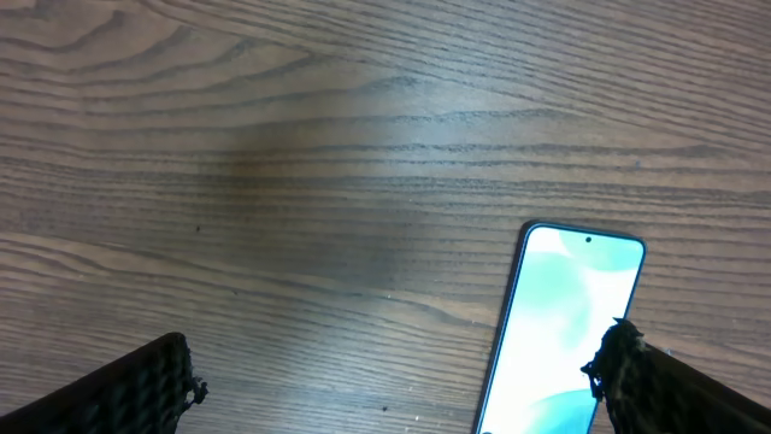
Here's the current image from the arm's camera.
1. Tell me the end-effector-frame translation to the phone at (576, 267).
You'd move 11.2 cm right, 5.4 cm down and 12.2 cm forward.
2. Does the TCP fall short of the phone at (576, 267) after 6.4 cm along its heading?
yes
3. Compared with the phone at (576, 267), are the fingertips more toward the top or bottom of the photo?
The fingertips are closer to the bottom edge than the phone at (576, 267).
